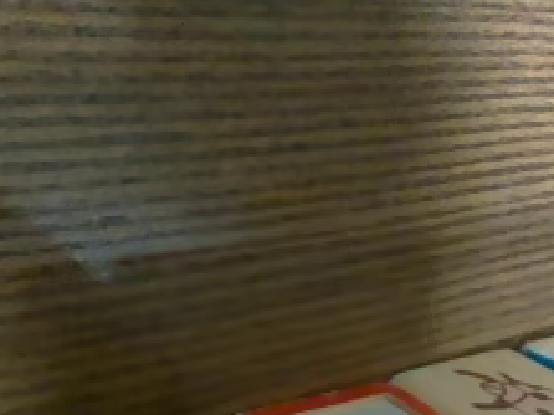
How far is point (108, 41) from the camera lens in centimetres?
7.9

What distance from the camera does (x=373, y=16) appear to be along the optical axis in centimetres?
10.0

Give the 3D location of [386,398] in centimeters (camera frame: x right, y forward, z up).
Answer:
(1.5, 11.4, -2.6)

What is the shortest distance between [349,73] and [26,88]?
0.137 feet

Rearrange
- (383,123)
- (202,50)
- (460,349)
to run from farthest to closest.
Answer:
(460,349) → (383,123) → (202,50)

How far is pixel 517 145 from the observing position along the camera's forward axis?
0.413 ft

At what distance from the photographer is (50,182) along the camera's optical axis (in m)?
0.079

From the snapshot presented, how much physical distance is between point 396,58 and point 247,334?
4.0 centimetres

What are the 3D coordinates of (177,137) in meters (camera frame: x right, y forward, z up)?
(-0.011, 0.087, 0.008)

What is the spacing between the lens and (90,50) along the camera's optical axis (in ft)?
0.256

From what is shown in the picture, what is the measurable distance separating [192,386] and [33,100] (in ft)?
0.137

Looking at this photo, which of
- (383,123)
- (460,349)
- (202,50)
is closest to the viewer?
(202,50)

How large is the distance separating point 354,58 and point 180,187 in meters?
0.028

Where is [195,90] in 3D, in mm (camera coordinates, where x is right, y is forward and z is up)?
(-9, 87, 13)

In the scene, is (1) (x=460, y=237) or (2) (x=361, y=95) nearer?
(2) (x=361, y=95)

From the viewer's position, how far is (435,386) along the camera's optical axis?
0.120 metres

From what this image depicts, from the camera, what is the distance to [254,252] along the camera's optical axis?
9.9cm

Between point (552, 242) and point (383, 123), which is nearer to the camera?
point (383, 123)

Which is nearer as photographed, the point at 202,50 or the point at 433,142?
the point at 202,50

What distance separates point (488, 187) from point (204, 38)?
5.7cm

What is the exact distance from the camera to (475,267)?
129 millimetres

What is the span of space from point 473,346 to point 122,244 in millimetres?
70

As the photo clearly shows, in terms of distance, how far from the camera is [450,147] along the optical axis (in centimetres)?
11.7
